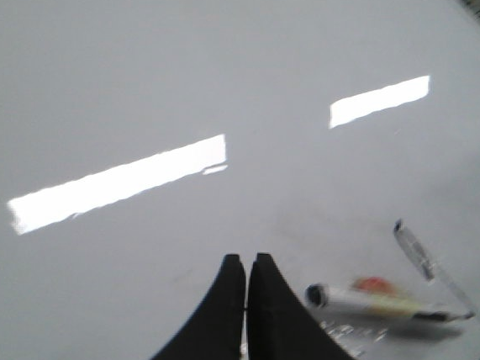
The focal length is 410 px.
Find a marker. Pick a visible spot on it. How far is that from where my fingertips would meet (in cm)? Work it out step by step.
Where the fingertips would meet: pixel (245, 283), depth ≈ 11.6 cm
Marker: pixel (324, 296), depth ≈ 31.7 cm
Forward = object depth − fingertip depth = 31.7 − 11.6 = 20.1 cm
Right of the fingertips ≈ 5.9 cm
Down from the fingertips ≈ 6.6 cm
Total distance = √(forward² + right² + down²) = √(20.1² + 5.9² + 6.6²) = 22.0 cm
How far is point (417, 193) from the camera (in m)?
0.401
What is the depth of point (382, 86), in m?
0.459
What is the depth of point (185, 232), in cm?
31.6
